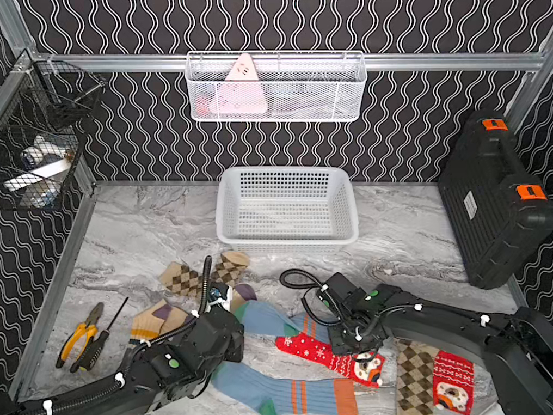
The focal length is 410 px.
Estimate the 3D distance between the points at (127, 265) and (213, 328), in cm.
50.8
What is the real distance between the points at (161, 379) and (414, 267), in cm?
72.3
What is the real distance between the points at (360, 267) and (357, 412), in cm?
35.9
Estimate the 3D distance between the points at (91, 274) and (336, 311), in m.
0.643
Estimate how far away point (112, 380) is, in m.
0.541
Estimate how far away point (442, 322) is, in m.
0.552
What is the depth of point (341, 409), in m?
0.822
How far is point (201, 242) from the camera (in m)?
1.095
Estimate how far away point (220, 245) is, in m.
1.082
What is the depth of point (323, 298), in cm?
75.1
